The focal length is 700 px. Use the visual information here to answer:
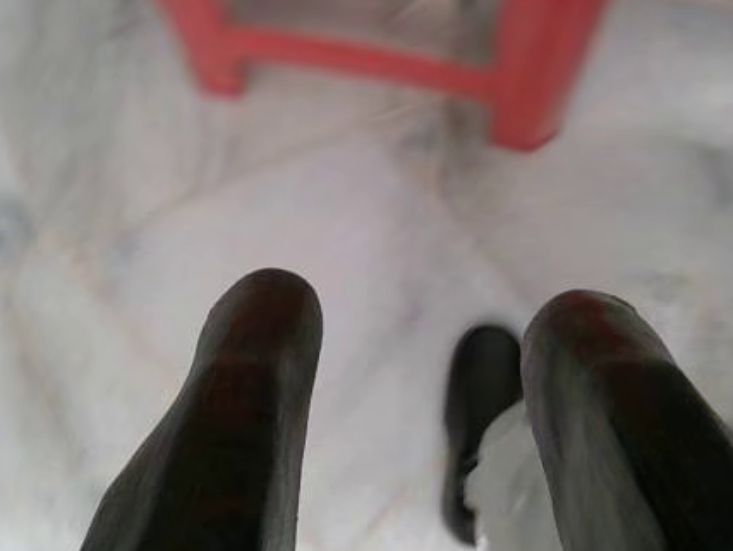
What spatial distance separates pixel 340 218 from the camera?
0.649 metres

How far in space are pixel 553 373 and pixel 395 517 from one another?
0.581 metres

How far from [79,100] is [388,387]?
0.400 meters

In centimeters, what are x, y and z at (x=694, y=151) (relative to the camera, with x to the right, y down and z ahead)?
(29.6, -11.2, 62.8)

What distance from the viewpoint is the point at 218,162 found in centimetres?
65.8

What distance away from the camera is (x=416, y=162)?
644 millimetres

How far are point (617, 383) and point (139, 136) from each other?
653 mm

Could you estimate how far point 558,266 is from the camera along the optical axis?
63.4 centimetres

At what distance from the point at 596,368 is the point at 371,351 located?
0.568m

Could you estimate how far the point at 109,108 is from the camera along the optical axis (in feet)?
2.188

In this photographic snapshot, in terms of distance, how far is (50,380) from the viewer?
66.8cm

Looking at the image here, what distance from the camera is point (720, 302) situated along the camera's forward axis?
0.624 metres

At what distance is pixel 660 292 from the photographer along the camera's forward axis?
62.8 cm

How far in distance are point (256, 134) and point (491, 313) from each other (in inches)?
10.78

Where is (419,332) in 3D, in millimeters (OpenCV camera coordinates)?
(48, 51, 640)

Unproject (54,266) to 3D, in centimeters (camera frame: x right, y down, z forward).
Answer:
(-29.9, -0.8, 67.0)

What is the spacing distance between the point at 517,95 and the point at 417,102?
0.149 meters

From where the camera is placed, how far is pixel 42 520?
666mm
